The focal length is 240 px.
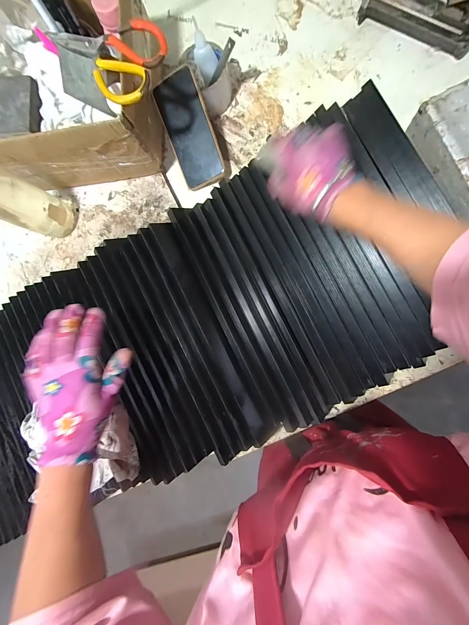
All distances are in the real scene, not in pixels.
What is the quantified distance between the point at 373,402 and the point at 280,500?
25.9 centimetres

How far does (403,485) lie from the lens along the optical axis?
18.5 centimetres

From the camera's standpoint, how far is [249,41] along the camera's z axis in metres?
0.453

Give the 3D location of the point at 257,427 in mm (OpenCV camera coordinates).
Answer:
(35, 177, 373)

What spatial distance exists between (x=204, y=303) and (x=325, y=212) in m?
0.222

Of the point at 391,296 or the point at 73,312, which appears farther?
the point at 391,296

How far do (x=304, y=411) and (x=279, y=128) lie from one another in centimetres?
48.7

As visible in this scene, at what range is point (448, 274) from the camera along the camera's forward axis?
0.755ft

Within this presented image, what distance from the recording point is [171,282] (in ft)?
1.305

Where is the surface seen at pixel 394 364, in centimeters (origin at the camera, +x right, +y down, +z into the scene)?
(22.7, 7.4, 34.5)

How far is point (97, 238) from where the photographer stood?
0.480m

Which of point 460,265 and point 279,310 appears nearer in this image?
point 460,265

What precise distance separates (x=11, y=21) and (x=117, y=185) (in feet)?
0.912

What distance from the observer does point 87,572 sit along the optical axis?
25.7 cm

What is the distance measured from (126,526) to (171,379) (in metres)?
1.872

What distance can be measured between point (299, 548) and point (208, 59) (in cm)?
66.9

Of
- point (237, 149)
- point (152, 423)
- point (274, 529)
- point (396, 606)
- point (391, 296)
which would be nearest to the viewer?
point (396, 606)

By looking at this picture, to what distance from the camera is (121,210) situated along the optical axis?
1.546 ft

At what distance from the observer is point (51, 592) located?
0.239 meters

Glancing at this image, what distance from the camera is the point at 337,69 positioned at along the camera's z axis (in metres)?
0.423

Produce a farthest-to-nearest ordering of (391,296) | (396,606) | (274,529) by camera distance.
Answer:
(391,296) → (274,529) → (396,606)

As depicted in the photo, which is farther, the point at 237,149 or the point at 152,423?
the point at 237,149

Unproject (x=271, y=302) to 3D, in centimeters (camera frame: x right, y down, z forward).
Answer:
(5.9, -1.6, 38.2)
